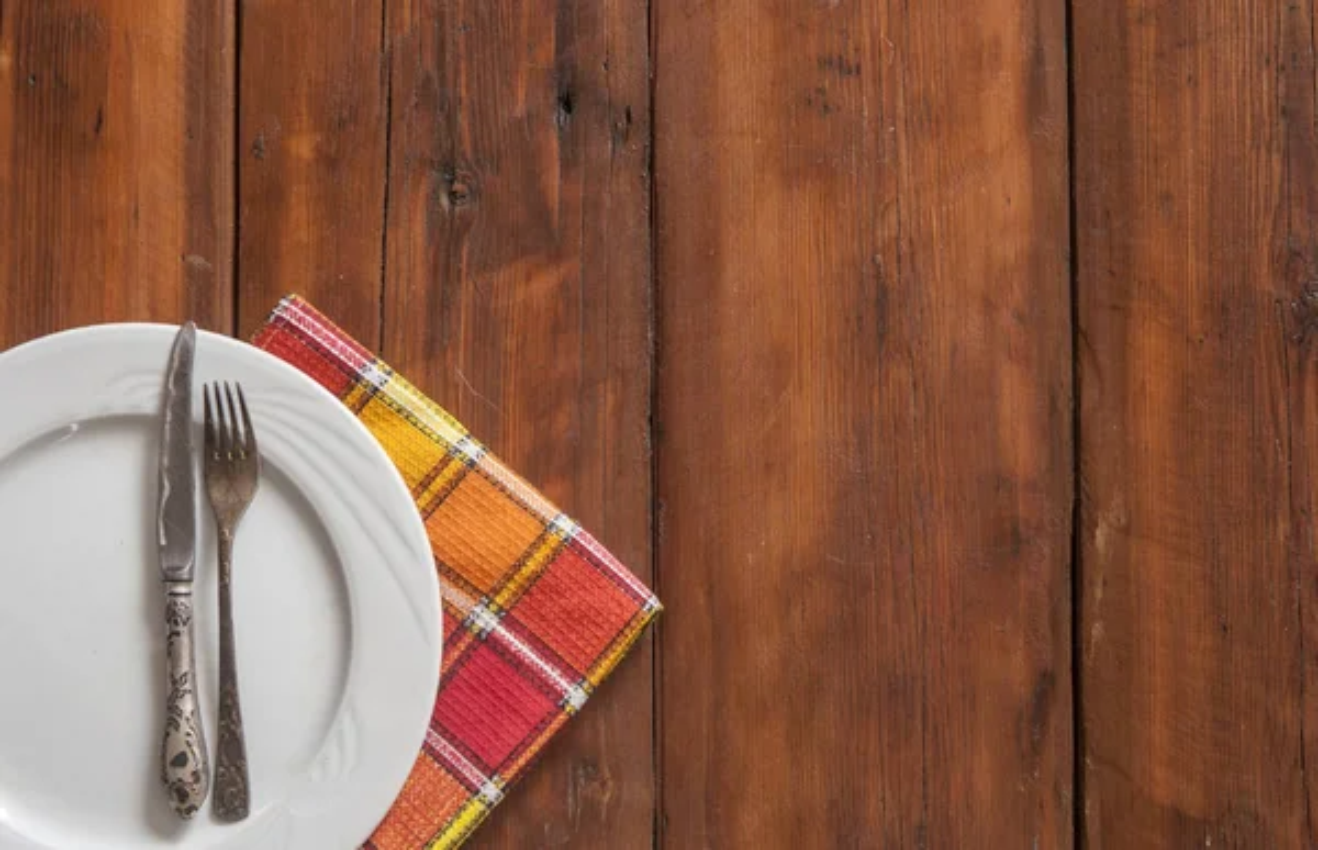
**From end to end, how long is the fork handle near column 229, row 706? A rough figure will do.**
It's 12 centimetres long.

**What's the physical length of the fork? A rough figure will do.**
I make the fork about 19 centimetres.

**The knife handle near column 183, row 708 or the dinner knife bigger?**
bigger is the dinner knife

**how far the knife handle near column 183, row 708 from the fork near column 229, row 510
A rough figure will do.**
About 9 centimetres apart.

